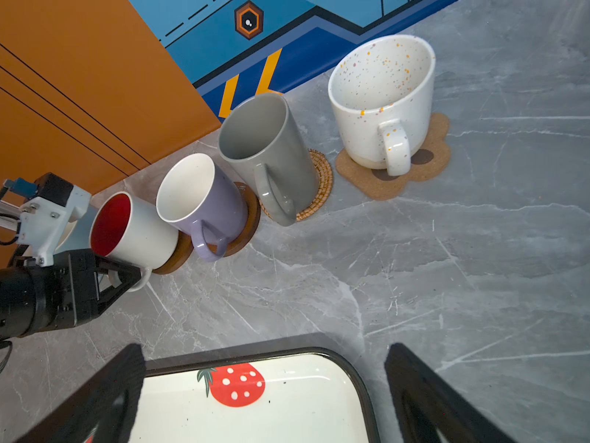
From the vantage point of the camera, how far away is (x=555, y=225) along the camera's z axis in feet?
0.759

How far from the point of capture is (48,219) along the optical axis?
0.745 ft

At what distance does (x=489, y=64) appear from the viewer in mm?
314

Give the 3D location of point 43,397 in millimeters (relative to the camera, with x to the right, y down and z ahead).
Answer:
(-394, 257, 353)

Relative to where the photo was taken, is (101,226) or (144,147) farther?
(144,147)

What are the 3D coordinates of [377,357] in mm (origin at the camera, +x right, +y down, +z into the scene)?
(71, 113, 234)

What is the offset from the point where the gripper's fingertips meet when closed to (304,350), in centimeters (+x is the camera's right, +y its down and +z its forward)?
(1.9, 6.5, 14.4)

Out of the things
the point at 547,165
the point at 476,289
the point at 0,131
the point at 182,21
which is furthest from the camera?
the point at 0,131

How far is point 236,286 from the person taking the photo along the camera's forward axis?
31.3 cm

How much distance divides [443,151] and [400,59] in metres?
0.101

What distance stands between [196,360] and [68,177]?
0.542 m

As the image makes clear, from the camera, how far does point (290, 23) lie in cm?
37.7

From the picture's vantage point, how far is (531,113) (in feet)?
0.899

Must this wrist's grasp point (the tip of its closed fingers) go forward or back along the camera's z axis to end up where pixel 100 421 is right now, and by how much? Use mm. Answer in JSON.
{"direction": "back", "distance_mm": 26}

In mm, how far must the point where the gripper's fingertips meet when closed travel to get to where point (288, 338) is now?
184

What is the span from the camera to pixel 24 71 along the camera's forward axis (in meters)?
0.346

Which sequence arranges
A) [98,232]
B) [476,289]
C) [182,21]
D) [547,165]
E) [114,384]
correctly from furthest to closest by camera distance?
1. [182,21]
2. [98,232]
3. [547,165]
4. [476,289]
5. [114,384]

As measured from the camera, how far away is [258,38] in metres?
0.384

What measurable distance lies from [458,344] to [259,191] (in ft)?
0.662

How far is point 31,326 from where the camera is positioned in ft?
0.638

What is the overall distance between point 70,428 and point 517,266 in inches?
11.51

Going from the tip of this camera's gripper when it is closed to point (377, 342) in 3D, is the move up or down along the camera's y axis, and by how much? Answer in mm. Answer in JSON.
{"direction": "down", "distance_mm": 55}

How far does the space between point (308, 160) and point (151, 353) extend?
0.310 m

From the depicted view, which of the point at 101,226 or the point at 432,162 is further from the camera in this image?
the point at 101,226

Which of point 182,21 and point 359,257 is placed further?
point 182,21

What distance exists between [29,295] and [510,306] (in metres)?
0.398

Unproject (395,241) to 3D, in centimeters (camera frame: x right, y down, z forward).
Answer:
(10.1, 1.8, 26.9)
